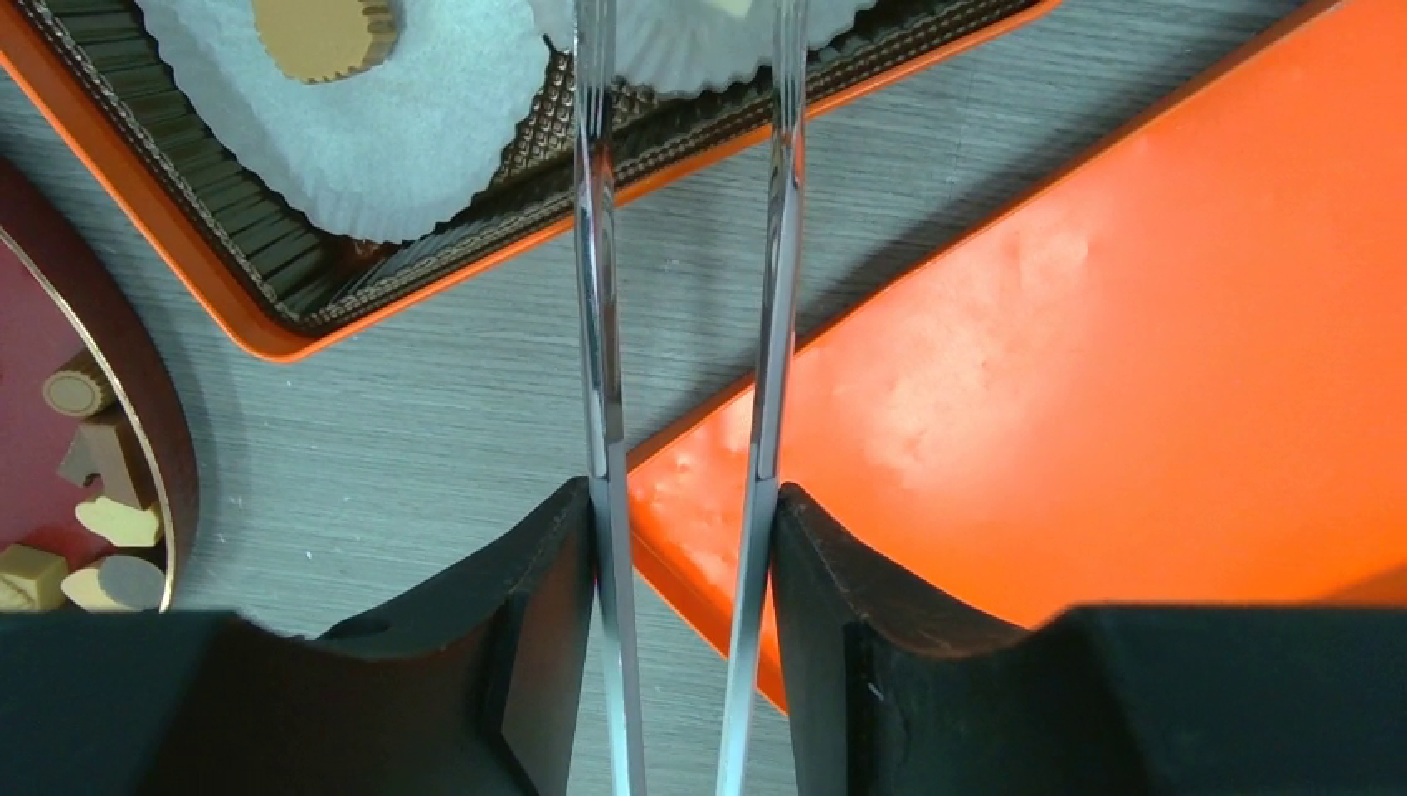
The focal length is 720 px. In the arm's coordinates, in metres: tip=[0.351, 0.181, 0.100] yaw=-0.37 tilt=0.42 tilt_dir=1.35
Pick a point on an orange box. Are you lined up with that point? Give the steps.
Orange box: at (1097, 418)
Where the gripper would land: (702, 341)
Gap right in the picture ≈ 0.129 m
Gap up in the picture ≈ -0.025 m
Picture right, in the arm's axes = (cos(yaw), sin(yaw)) = (cos(-0.37), sin(-0.37)) = (0.932, -0.362)
Picture up, in the arm's axes = (-sin(yaw), cos(yaw)) = (0.362, 0.932)
Move = gap right × picture right + gap up × picture up = 0.129 × (0.932, -0.362) + (-0.025) × (0.362, 0.932) = (0.111, -0.070) m
Target = tip + move = (0.351, 0.181) + (0.111, -0.070) = (0.462, 0.111) m
Length of the move = √(0.111² + (-0.070)²) = 0.131 m
Lined up (within 0.02 m)? 0.131 ≥ 0.02, so no
